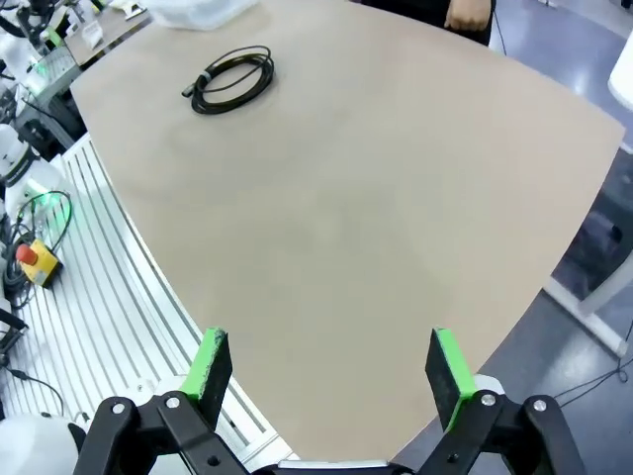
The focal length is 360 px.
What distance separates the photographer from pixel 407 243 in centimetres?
35.2

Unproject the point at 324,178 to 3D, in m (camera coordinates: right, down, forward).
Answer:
(0.008, -0.078, 0.414)

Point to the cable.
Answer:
(232, 77)

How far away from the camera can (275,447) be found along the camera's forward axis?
0.412 m

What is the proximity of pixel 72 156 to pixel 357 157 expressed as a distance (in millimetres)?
912

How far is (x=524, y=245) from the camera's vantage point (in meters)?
0.323

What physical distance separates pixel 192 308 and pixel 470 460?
1.126 feet

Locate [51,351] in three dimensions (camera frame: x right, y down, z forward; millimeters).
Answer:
(-533, 212, 550)

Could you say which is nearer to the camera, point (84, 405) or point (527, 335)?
point (84, 405)

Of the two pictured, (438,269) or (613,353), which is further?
(613,353)

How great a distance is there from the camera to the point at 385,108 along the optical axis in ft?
1.490

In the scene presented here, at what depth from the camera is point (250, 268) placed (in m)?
0.375

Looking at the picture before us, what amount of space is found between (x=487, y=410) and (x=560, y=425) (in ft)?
0.075

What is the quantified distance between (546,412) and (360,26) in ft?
2.232

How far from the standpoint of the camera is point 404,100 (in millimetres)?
455

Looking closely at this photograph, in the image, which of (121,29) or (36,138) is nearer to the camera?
(121,29)

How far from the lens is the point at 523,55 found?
1.802m

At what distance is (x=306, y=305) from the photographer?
1.125 feet
